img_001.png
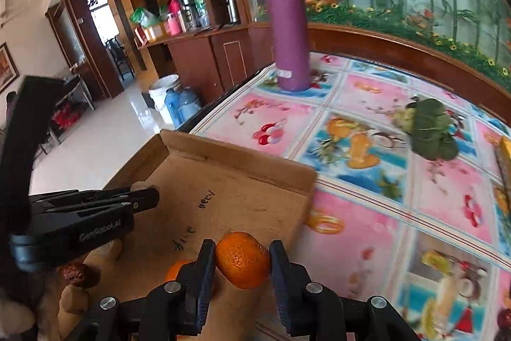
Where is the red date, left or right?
left
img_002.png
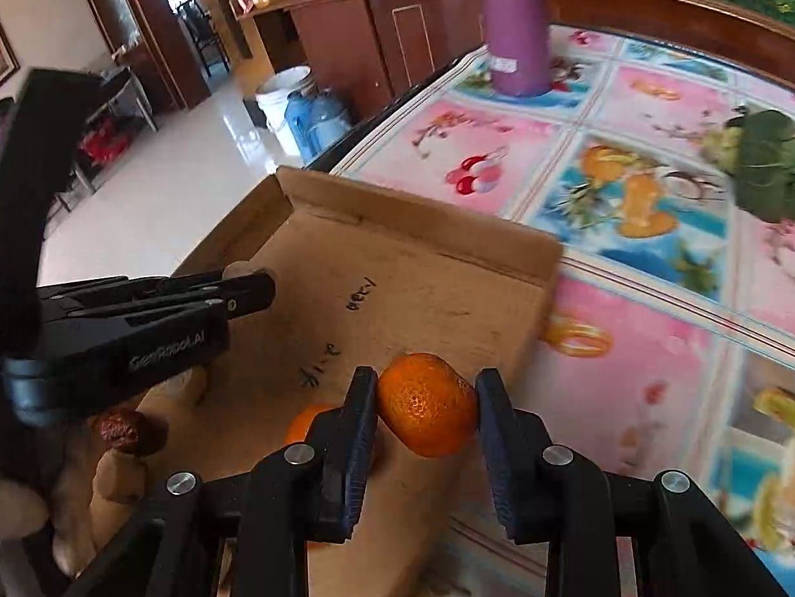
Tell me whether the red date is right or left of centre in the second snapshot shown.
left
